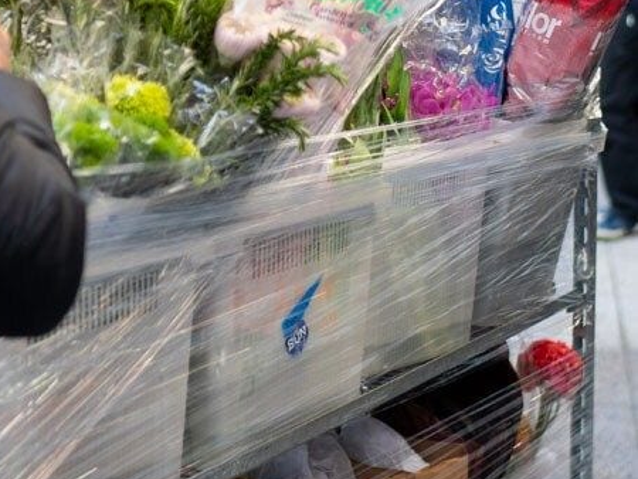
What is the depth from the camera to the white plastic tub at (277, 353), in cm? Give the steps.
Opposite edges: (369, 208), (186, 470)
Physical size across the view ≈ 43.7 cm
Apparent size = √((369 - 186)² + (470 - 208)²) = 320 px
Focal length ≈ 1530 px
Distance from the camera = focal length · physical size / apparent size = 1530 · 43.7 / 320 = 208.9 cm
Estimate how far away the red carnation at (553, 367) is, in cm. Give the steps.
Opposite edges: (515, 368), (582, 368)
Physical size across the view ≈ 12.5 cm
Apparent size = 582 - 515 = 67 px
Distance from the camera = focal length · physical size / apparent size = 1530 · 12.5 / 67 = 285.4 cm
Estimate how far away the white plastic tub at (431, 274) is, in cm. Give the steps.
Opposite edges: (434, 142), (414, 366)
Physical size across the view ≈ 35.2 cm
Apparent size = √((434 - 414)² + (366 - 142)²) = 225 px
Distance from the camera = focal length · physical size / apparent size = 1530 · 35.2 / 225 = 239.4 cm
